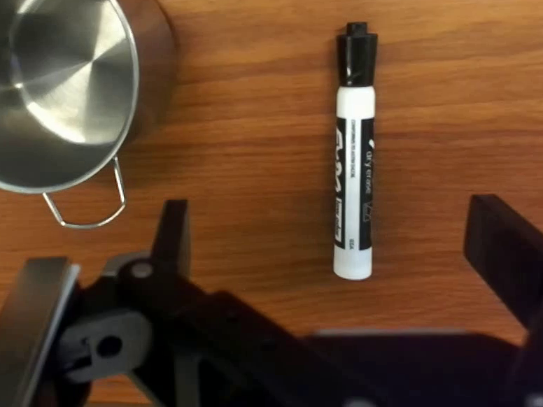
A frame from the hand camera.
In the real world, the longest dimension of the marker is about 0.13m.
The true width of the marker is 0.02m.
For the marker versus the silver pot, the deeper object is the marker.
